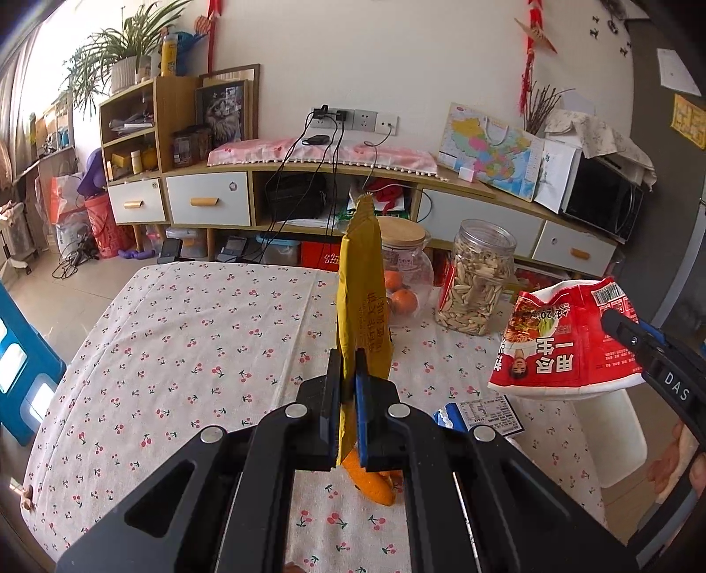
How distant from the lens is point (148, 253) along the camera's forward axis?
1065 mm

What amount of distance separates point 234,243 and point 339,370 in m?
0.980

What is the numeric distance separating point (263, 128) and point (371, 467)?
3.948 ft

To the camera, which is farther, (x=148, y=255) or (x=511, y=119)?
(x=148, y=255)

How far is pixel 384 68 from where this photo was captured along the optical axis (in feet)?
2.518

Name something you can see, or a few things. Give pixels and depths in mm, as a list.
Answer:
- small printed card [485,410]: 258 mm
- red snack bag [569,339]: 153 mm
- yellow wrapper [359,299]: 111 mm
- orange peel [370,478]: 200 mm

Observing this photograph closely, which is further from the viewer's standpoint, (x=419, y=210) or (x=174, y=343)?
(x=419, y=210)

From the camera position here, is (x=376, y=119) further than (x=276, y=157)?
Yes

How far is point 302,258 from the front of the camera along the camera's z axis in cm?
101.5

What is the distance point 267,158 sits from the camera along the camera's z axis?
0.802 m

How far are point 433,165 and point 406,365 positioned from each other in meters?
0.700

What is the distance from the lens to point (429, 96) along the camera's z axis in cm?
81.6

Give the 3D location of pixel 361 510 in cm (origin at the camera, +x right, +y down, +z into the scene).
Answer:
(1.2, 19.9, 18.9)

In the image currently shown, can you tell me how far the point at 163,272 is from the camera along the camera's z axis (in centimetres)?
44.8

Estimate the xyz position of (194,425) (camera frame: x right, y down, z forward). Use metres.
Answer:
(-0.165, 0.145, 0.234)

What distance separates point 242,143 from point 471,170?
2.848 ft

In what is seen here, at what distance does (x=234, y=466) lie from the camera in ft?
0.191

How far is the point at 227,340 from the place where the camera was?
1.101ft
